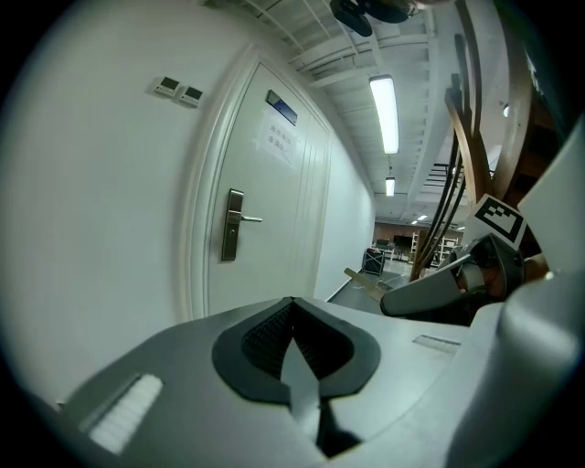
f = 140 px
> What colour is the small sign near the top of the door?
The small sign is blue.
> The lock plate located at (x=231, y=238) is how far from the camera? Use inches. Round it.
Roughly 23 inches.
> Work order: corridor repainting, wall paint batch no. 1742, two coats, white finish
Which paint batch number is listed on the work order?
1742
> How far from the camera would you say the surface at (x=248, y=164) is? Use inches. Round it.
Roughly 24 inches.
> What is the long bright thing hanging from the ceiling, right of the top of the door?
A ceiling light
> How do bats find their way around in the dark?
Most bats use echolocation, making high-pitched calls and listening for the echoes.
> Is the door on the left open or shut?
The door is shut.
